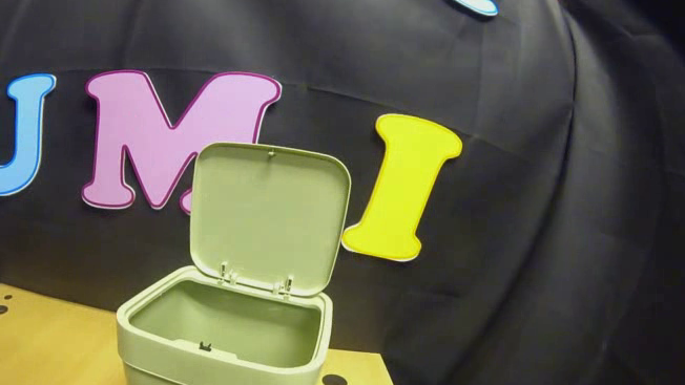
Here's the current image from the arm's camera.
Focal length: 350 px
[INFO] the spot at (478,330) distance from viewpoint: 0.710 meters
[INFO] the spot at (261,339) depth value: 0.432 meters
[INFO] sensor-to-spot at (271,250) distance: 0.409 meters
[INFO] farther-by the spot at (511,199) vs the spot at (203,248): 0.226 meters
